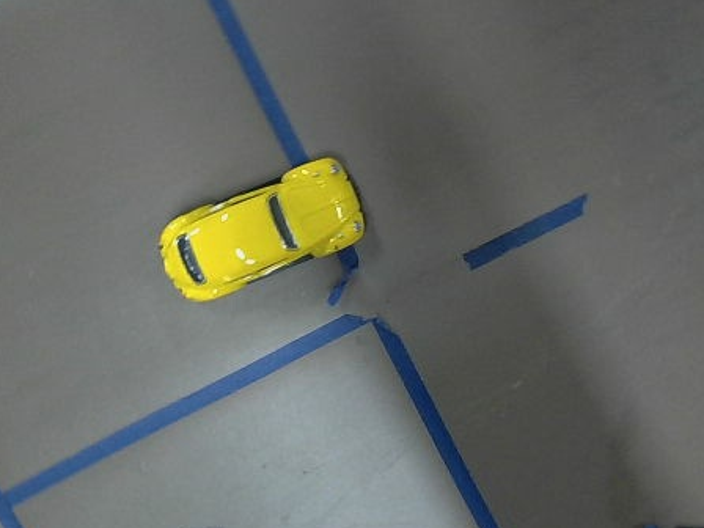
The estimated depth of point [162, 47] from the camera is 15.5 inches.
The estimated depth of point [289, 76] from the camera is 15.4 inches.
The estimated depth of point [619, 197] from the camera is 15.3 inches.
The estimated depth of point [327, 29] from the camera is 15.2 inches.
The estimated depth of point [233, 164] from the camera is 15.7 inches.
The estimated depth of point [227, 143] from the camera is 15.6 inches.
